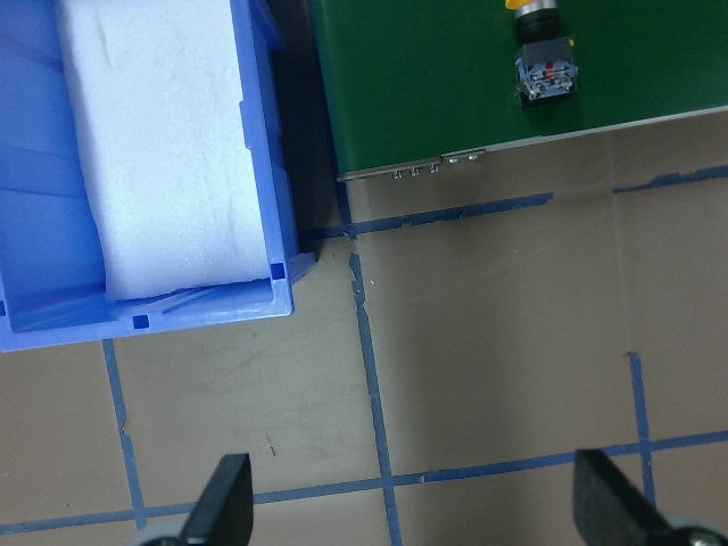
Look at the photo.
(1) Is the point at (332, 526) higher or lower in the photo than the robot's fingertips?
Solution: The point at (332, 526) is lower in the photo.
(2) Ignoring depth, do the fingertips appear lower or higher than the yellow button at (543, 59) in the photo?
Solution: In the photo, the fingertips appear lower than the yellow button at (543, 59).
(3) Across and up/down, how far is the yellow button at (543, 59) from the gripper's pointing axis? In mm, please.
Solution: Shift 109 mm right and 184 mm up.
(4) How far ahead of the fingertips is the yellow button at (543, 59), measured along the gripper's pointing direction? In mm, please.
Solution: About 233 mm along the axis.
